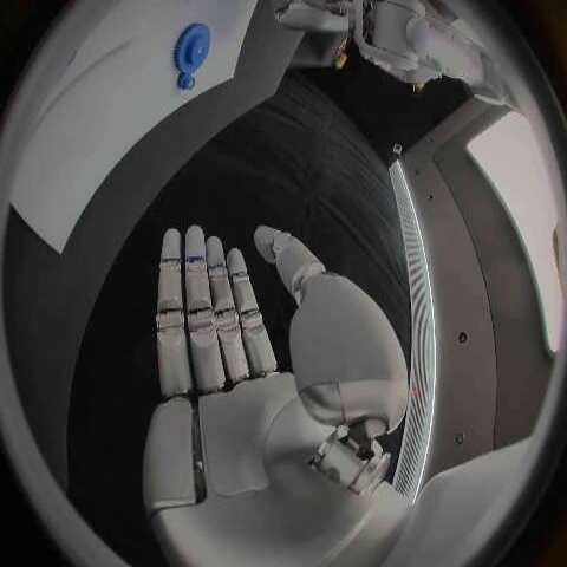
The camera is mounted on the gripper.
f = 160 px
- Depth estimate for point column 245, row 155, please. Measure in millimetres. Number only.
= 811
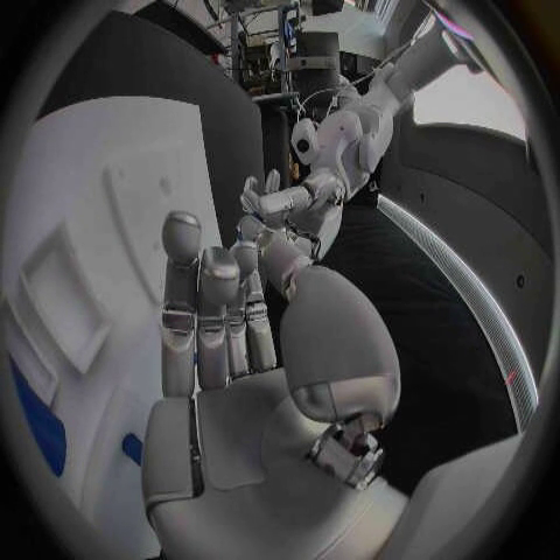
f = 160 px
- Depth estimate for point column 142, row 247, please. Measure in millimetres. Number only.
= 108
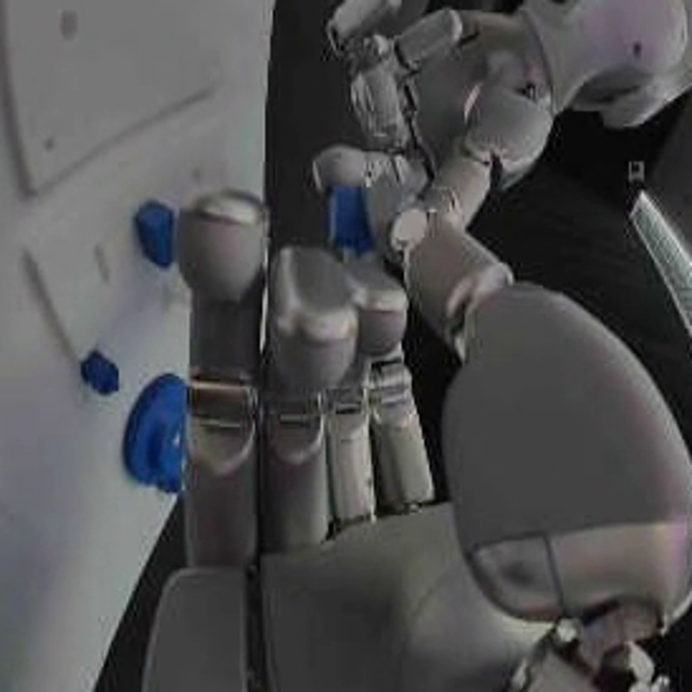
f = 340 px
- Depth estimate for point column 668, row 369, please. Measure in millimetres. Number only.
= 1183
